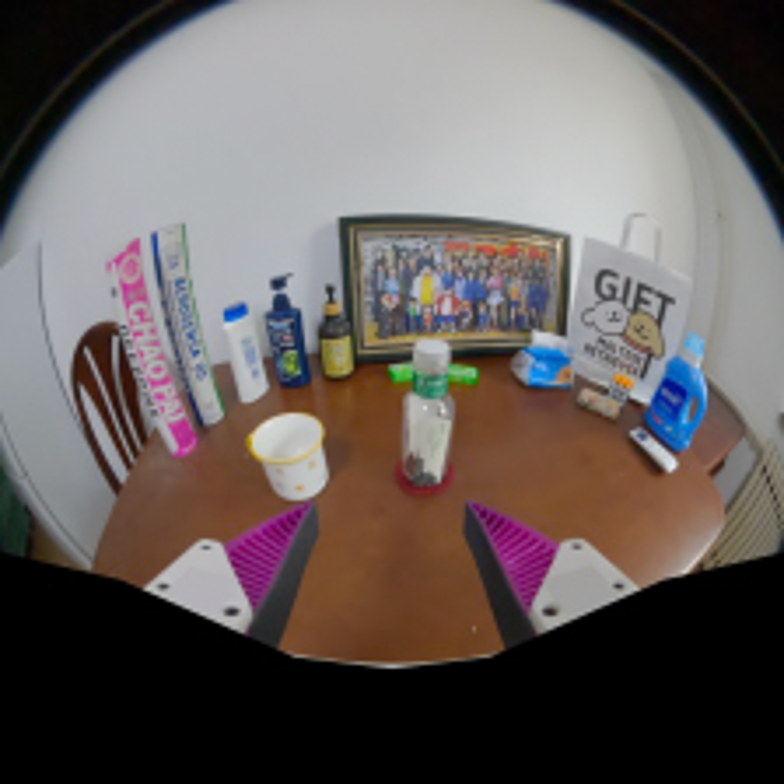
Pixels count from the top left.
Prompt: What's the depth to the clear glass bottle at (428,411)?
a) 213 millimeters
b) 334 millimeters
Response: b)

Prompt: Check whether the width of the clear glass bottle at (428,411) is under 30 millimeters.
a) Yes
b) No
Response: b)

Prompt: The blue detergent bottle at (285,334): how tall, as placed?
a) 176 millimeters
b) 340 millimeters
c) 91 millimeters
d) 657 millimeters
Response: a)

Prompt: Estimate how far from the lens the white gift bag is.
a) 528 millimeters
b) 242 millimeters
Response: a)

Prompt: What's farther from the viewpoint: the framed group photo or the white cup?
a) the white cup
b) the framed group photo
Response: b)

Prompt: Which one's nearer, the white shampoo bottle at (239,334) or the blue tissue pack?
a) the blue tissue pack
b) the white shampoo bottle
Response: b)

